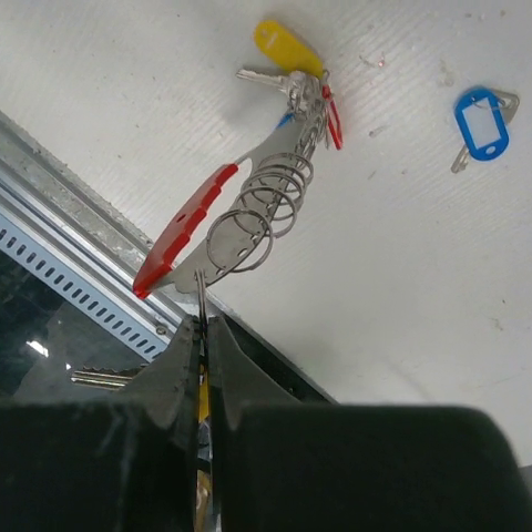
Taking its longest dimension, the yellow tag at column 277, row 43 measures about 48 mm.
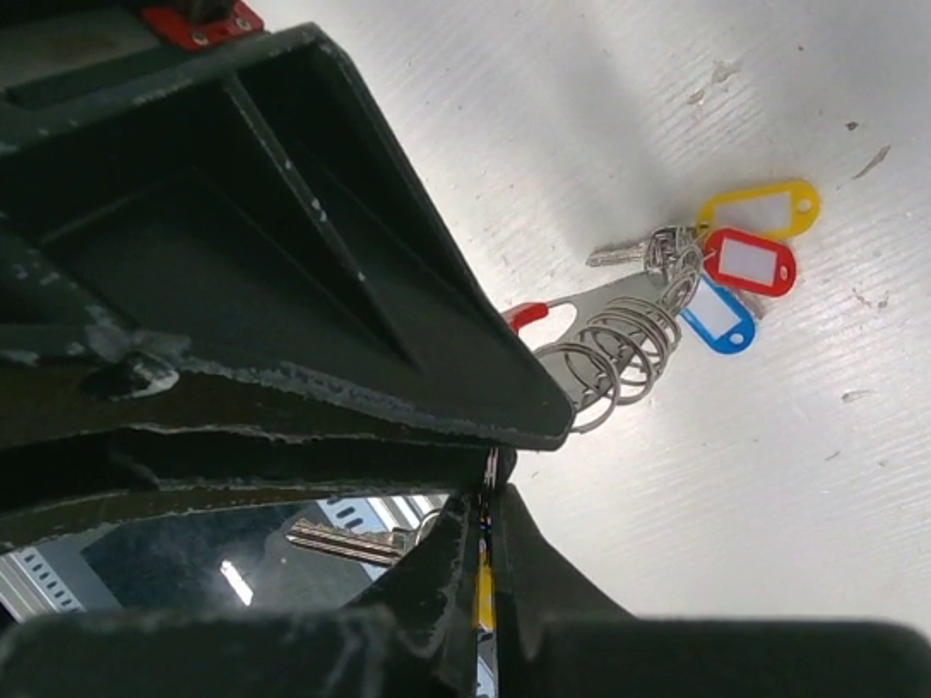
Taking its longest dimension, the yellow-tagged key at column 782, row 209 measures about 47 mm.
